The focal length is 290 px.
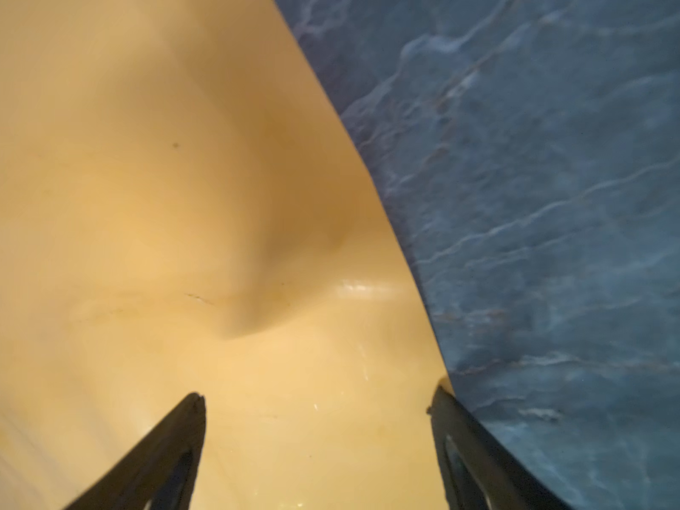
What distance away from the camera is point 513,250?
76 mm

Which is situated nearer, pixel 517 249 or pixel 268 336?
pixel 517 249

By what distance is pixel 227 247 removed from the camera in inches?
3.74

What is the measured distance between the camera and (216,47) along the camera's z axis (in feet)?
0.234

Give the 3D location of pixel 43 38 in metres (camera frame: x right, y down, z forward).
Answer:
(-0.087, -0.059, 0.075)

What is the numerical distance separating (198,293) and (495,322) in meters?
0.099

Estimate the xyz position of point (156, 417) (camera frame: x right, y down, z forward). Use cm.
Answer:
(-9.5, 7.8, 14.3)

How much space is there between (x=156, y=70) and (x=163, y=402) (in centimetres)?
13.6

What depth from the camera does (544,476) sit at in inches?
3.99

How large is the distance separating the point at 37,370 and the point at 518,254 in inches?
9.64

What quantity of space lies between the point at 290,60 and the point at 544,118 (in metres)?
0.059

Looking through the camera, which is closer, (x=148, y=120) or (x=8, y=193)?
(x=148, y=120)

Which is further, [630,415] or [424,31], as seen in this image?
[630,415]

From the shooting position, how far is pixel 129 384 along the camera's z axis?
0.450ft

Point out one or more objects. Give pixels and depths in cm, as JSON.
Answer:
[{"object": "orange paper", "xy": [103, 198], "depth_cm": 9.4}, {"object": "grey tabletop", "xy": [567, 177], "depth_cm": 6.7}]

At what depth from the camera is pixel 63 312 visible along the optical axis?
0.126 m

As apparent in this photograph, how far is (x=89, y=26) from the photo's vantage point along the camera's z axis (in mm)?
73

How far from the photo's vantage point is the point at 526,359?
0.087 m
